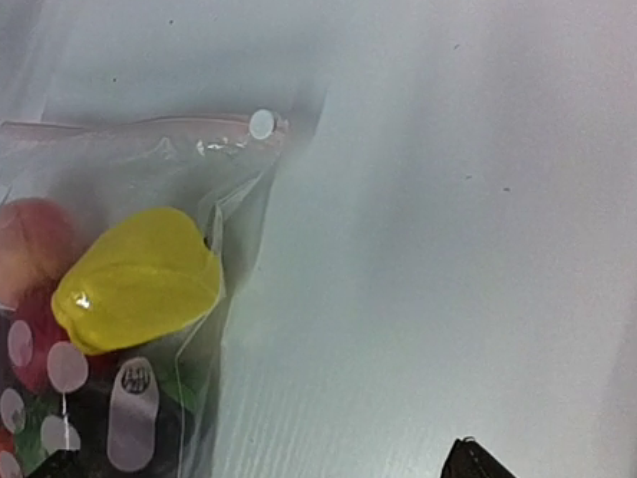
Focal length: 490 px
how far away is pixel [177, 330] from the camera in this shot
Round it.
0.26 m.
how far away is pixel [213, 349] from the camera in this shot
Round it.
0.29 m.
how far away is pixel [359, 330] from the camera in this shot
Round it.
0.27 m.
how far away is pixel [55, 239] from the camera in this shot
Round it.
0.29 m.
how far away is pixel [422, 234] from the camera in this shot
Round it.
0.27 m.
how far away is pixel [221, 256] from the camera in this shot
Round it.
0.30 m.
